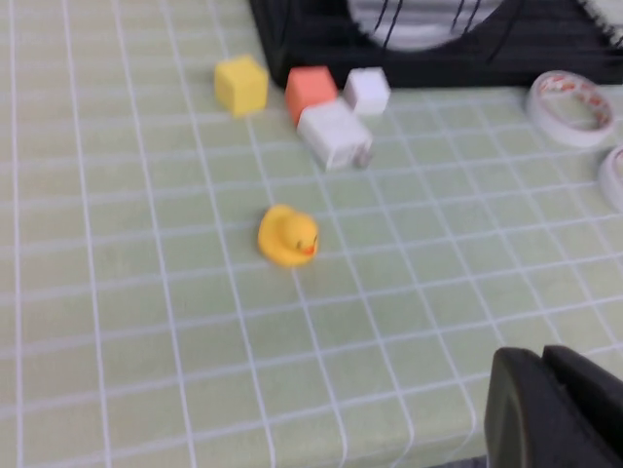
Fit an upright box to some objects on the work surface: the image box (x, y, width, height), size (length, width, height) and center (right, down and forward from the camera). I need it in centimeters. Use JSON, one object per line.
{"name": "yellow rubber duck", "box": [258, 205, 60, 62], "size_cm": [5.2, 3.4, 4.0], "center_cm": [-2.1, 0.4, 44.5]}
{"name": "white cube", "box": [297, 98, 76, 72], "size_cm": [6.1, 4.6, 2.8], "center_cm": [2.1, -8.4, 52.7]}

